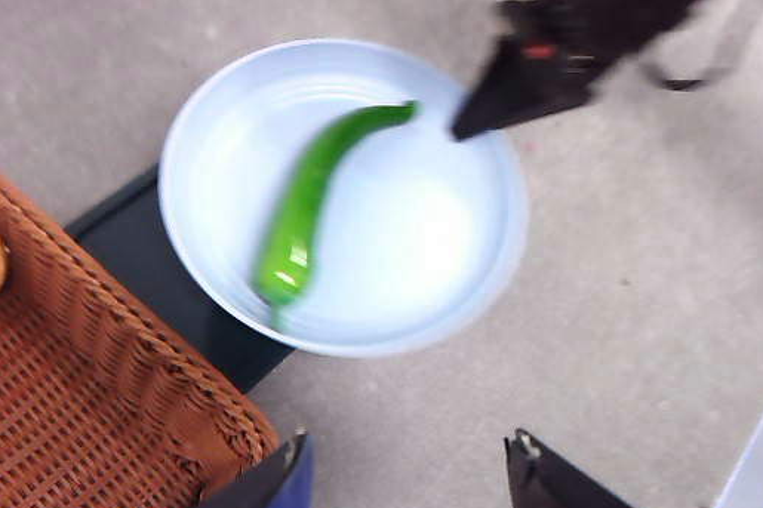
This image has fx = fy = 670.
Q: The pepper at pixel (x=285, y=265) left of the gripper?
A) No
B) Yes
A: B
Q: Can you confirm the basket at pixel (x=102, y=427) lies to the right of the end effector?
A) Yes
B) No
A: B
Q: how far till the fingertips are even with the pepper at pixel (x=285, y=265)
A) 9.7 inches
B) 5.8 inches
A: A
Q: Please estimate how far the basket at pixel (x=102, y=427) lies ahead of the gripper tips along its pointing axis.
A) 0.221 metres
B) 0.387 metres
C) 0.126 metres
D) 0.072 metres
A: A
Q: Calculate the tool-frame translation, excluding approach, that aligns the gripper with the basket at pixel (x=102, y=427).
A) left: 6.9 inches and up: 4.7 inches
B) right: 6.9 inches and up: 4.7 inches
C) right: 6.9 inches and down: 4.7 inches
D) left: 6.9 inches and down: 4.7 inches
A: D
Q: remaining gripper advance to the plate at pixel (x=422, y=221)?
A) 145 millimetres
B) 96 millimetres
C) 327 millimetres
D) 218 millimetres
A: C
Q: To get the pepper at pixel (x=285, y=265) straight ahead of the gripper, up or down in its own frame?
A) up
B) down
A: B
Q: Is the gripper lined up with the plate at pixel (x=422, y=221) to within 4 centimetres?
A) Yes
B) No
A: A
